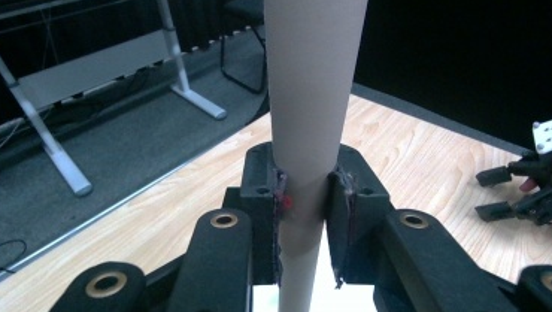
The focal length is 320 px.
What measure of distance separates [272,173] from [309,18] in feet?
0.129

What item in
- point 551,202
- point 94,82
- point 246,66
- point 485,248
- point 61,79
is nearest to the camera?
point 551,202

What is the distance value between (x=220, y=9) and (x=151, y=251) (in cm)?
217.4

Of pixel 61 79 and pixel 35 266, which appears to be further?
pixel 61 79

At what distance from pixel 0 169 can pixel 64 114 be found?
415 mm

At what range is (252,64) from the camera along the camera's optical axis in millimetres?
2086

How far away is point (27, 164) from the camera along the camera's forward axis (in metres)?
1.444

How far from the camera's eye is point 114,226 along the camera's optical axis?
45.4 cm

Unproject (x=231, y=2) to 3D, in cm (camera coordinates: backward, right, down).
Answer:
(-173.7, -23.6, -82.4)

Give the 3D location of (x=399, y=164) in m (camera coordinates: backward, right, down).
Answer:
(-0.529, 0.200, 0.015)

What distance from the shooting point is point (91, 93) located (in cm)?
188.7

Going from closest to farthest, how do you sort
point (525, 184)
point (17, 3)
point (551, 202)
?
point (551, 202) → point (525, 184) → point (17, 3)

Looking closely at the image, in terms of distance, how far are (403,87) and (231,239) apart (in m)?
1.133

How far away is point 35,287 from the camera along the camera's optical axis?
38.8cm

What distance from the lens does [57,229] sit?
117.0cm

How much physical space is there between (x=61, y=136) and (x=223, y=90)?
2.825ft

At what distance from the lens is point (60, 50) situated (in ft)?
5.190

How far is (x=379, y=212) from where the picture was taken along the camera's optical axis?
0.076 meters

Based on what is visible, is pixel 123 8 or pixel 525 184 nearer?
pixel 525 184

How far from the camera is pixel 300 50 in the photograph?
0.065 meters

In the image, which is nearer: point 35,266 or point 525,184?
point 35,266

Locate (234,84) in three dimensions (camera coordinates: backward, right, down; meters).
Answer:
(-1.912, -0.242, -0.422)

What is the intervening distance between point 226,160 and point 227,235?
48.8 cm
